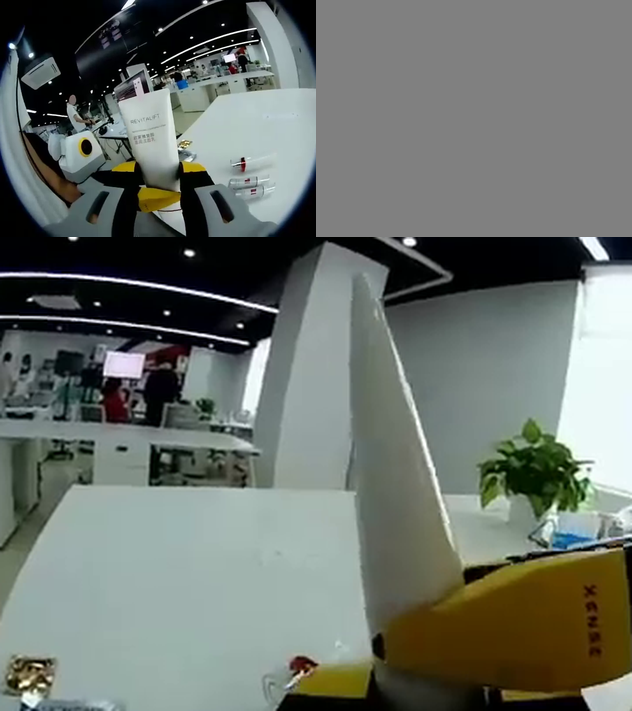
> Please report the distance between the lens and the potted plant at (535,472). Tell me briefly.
Roughly 1.01 m.
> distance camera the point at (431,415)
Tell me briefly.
Maybe 3.19 m.
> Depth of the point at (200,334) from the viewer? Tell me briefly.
5.69 m.
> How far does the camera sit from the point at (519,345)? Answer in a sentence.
Its depth is about 2.51 m.
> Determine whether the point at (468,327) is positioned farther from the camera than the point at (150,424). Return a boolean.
False
